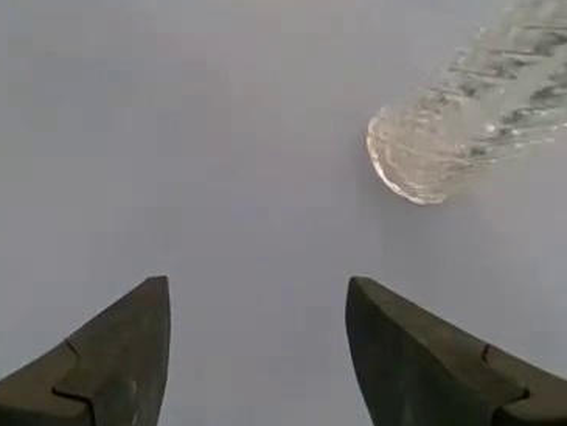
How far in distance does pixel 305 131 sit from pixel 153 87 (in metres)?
0.083

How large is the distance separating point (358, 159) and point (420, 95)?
0.052 m

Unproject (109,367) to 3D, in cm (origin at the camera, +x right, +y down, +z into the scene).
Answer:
(-2.3, 2.0, 6.3)

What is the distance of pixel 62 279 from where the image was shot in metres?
0.198

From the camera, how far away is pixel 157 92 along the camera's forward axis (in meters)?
0.255

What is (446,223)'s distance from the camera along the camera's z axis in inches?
10.56

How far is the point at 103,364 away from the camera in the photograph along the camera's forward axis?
6.4 cm

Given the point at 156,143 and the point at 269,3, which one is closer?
the point at 156,143

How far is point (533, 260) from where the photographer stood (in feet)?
0.894

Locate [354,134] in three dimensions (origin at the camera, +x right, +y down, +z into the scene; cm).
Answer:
(3.7, -4.2, 27.9)

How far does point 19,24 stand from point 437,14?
26.0 cm

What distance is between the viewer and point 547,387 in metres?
0.066

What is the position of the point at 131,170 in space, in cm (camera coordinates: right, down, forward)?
(-7.2, -2.0, 23.0)

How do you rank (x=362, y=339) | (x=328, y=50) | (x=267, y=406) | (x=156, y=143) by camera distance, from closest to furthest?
1. (x=362, y=339)
2. (x=267, y=406)
3. (x=156, y=143)
4. (x=328, y=50)

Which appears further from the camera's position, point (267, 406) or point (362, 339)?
point (267, 406)

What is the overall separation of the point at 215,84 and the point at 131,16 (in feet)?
0.213

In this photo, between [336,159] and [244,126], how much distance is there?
5.1 cm

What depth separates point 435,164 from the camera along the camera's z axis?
0.241 meters

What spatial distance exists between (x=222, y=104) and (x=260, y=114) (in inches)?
0.80

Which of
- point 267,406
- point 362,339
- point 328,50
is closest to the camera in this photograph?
point 362,339

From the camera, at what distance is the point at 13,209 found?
20.5cm

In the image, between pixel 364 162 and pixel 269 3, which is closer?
pixel 364 162

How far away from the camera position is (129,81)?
25.3cm
